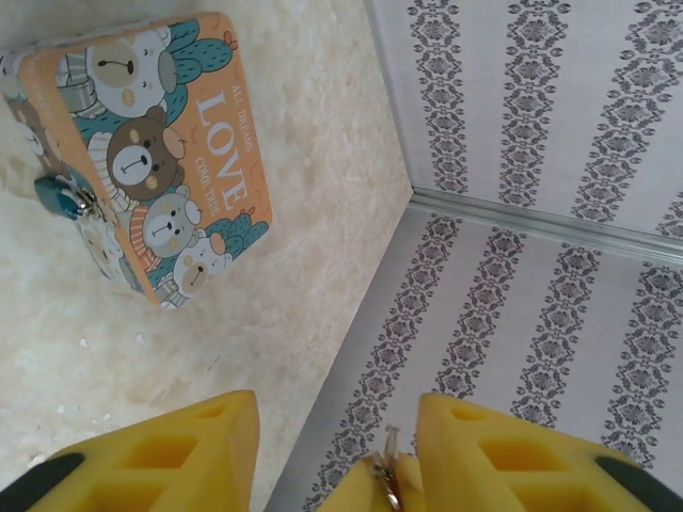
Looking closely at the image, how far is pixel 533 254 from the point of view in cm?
82.5

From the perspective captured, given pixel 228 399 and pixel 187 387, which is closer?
pixel 228 399

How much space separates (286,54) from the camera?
0.441 meters

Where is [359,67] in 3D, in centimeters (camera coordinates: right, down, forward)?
(3.4, -26.2, 57.2)

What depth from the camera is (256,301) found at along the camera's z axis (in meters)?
0.516

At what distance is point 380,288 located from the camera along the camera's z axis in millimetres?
888

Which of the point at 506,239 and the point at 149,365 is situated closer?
the point at 149,365

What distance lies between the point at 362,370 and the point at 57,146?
680mm

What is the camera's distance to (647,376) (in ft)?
2.218

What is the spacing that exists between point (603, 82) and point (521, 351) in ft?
1.469

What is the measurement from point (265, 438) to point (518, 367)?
1.479 feet

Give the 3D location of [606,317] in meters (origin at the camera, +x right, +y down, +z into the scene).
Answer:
(0.480, 0.102, 0.733)

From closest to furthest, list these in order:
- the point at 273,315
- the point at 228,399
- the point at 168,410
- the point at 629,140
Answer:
the point at 228,399
the point at 168,410
the point at 273,315
the point at 629,140

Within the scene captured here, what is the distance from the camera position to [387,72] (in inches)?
26.60

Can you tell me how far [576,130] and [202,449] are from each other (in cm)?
72.3

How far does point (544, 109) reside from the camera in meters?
0.625

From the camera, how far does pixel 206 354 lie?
18.16 inches

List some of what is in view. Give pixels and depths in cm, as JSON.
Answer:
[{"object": "tin", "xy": [149, 149], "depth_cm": 25.2}, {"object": "padlock", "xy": [62, 197], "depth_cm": 26.2}]
